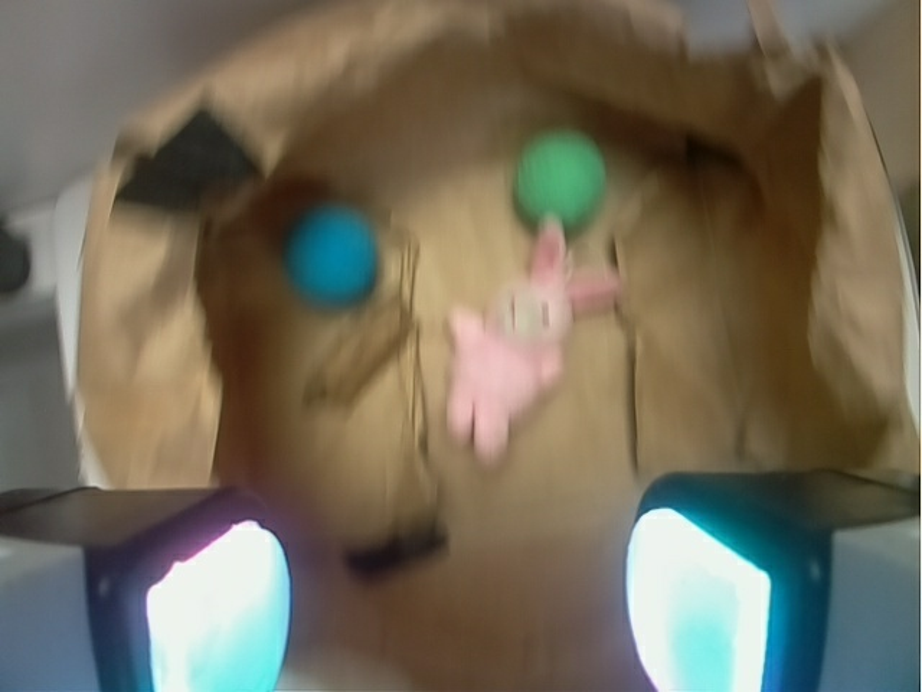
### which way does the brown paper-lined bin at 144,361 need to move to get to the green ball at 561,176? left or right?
right

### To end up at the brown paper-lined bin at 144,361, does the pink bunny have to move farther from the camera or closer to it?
closer

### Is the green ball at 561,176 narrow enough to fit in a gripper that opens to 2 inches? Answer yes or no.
yes

